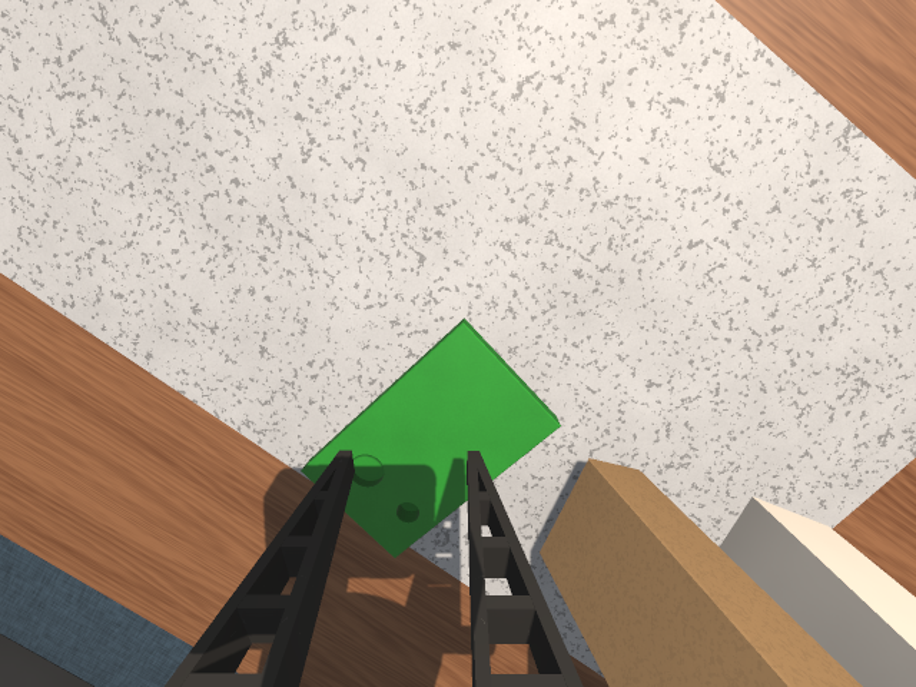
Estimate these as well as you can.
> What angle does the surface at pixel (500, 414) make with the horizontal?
~0°.
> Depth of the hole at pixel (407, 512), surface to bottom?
~0.8 centimeters.
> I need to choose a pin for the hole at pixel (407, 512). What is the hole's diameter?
~1.0 centimeters.
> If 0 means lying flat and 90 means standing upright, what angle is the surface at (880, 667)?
~90°.
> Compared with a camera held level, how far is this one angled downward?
~76°.
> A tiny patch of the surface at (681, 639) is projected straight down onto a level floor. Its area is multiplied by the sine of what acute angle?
~18°.
